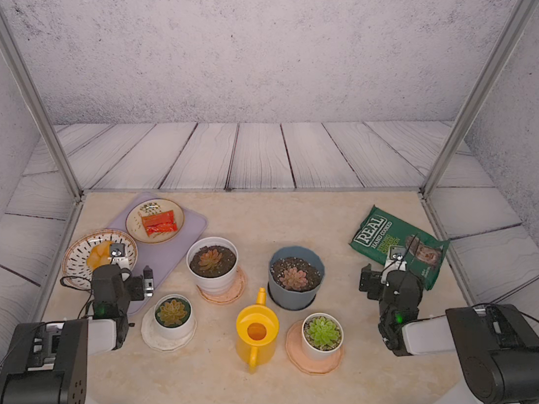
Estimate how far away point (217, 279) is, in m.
0.894
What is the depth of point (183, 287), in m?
1.003
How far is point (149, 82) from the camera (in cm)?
98.8
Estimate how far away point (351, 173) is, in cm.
122.0
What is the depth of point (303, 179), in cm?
124.1
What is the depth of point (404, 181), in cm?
125.0
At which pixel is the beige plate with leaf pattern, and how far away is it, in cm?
(155, 220), 112.1 cm
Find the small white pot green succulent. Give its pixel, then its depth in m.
(322, 333), 0.799 m
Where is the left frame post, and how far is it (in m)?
(20, 60), 0.919 m
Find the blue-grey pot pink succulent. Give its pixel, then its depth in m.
(297, 273), 0.908 m
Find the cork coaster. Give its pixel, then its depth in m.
(237, 290), 0.990 m
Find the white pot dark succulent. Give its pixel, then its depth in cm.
(212, 261), 92.9 cm
